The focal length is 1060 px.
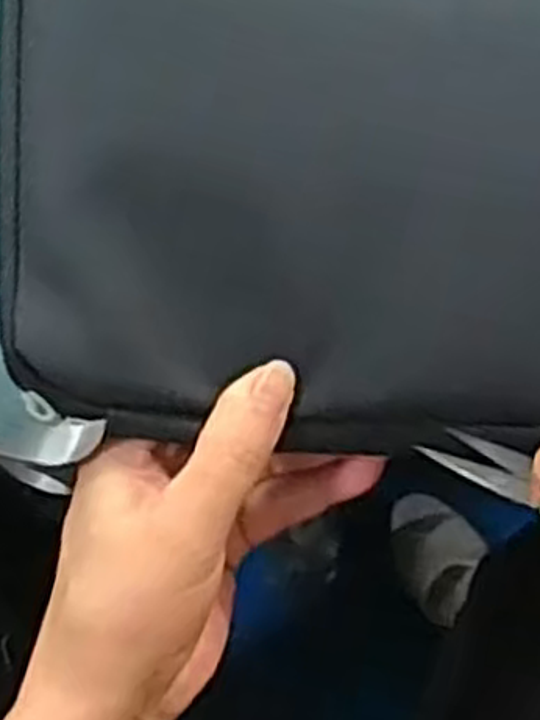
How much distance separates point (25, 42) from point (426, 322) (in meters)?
0.158

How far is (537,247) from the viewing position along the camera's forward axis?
363 mm

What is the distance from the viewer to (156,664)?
32.0cm

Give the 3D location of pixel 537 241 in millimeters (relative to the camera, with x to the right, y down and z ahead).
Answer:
(92, -41, 364)

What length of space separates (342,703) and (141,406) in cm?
78.2

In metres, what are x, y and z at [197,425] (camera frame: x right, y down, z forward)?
(-0.023, 0.020, 0.329)

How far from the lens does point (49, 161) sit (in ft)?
1.089

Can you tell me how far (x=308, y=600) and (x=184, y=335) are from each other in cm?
72.1

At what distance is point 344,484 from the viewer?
353 millimetres

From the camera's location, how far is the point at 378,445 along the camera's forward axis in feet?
1.109

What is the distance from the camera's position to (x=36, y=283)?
0.324 metres

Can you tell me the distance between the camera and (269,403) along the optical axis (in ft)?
1.066

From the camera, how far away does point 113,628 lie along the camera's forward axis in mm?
311

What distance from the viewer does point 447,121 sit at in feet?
1.176

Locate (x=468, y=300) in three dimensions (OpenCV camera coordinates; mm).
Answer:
(67, -20, 354)

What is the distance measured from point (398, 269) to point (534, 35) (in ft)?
0.321
